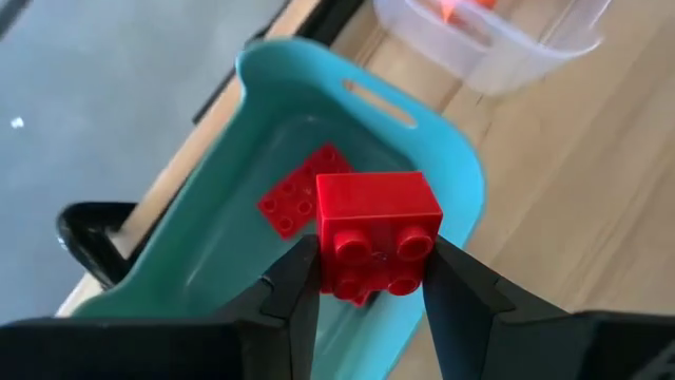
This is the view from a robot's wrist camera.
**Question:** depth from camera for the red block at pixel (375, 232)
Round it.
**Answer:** about 3 inches

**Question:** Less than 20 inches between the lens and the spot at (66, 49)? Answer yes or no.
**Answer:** no

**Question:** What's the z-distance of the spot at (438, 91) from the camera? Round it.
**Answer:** about 10 inches

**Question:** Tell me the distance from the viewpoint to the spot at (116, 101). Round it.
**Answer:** about 45 inches

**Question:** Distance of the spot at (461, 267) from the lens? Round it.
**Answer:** about 3 inches

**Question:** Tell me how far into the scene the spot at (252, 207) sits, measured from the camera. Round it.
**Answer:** about 10 inches

